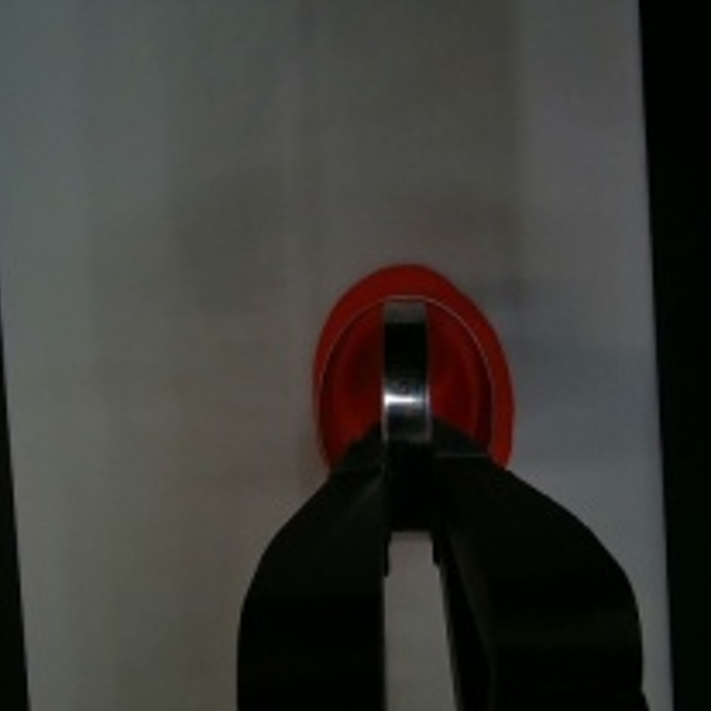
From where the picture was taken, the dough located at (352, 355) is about 20.9cm away.
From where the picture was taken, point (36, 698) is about 24.1cm away.
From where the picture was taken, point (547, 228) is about 21.8cm away.
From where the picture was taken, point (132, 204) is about 24.1cm away.
